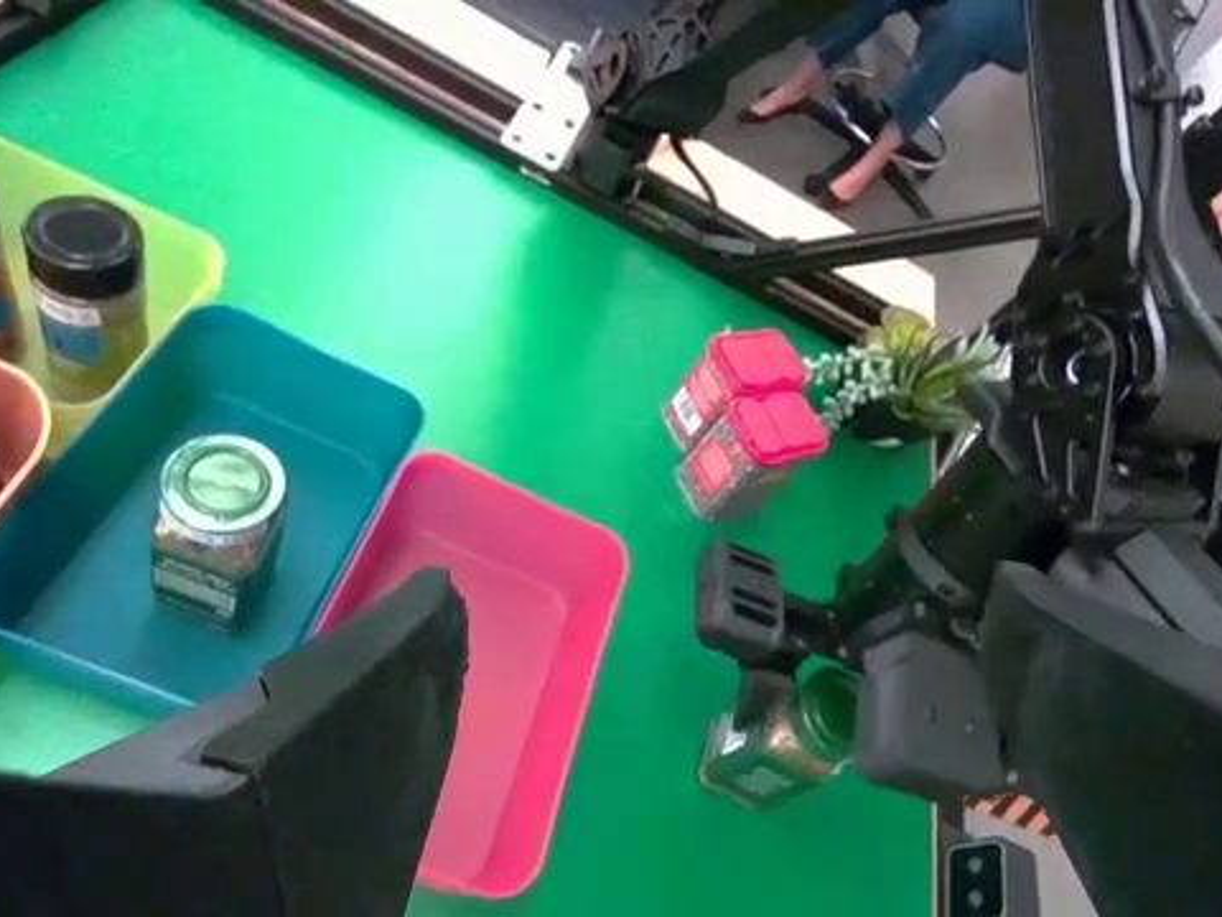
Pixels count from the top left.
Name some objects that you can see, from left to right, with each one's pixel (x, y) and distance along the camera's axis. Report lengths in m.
black-lidded spice jar: [85, 261]; 0.350 m
pink plastic tray: [540, 584]; 0.478 m
red-lidded spice jar: [754, 362]; 0.545 m
red-lidded spice jar: [754, 444]; 0.508 m

